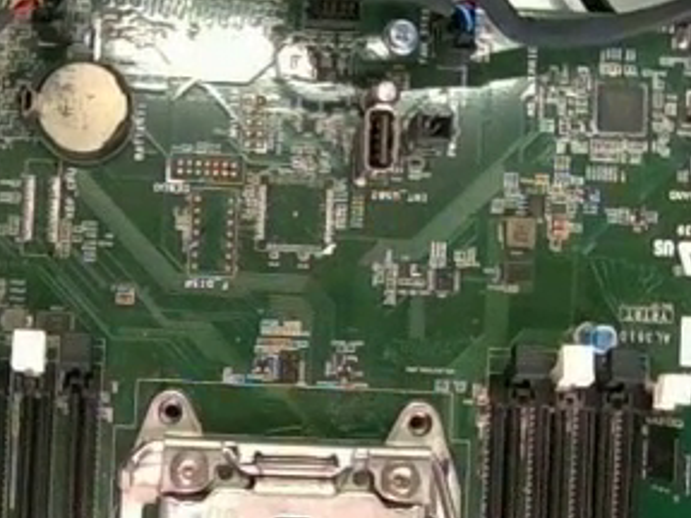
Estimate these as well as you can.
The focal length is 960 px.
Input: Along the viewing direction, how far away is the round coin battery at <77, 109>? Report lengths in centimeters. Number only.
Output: 20.7
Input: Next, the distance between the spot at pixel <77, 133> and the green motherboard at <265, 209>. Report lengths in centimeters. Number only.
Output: 4.5
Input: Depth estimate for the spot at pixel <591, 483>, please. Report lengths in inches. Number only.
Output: 8.5
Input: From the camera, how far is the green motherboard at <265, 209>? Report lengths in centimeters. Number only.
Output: 21.6
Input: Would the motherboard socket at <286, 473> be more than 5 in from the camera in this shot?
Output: yep
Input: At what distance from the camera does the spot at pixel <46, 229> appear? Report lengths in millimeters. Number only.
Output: 208
